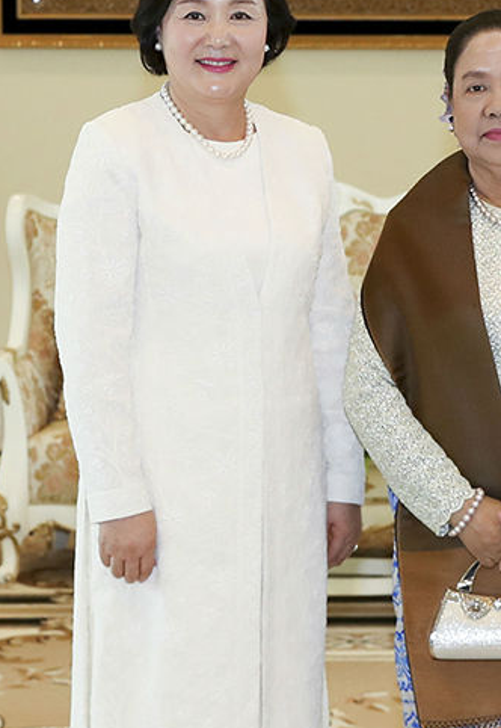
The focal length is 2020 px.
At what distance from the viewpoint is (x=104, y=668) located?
117 inches

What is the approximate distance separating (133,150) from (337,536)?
67 centimetres

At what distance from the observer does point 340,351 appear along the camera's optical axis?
10.1 feet

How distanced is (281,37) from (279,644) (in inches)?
35.8

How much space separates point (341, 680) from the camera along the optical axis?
17.6ft

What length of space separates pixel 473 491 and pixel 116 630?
555mm

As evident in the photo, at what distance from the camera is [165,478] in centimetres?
292

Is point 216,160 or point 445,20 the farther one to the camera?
point 445,20

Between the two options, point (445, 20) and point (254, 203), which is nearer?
point (254, 203)

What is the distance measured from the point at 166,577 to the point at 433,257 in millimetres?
602

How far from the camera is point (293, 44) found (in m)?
9.43

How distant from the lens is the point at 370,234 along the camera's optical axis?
265 inches

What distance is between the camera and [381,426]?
2909mm

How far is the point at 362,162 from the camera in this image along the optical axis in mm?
9573

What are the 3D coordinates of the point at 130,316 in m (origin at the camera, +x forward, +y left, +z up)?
(2.91, 0.17, 0.07)

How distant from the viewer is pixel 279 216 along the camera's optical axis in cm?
296

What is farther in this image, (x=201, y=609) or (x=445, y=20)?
(x=445, y=20)

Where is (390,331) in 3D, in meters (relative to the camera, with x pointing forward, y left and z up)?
(2.95, -0.20, 0.05)

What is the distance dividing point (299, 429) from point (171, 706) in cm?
44

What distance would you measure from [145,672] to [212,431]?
36 centimetres

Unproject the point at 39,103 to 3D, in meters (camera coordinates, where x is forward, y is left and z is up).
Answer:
(9.55, 0.99, 1.23)
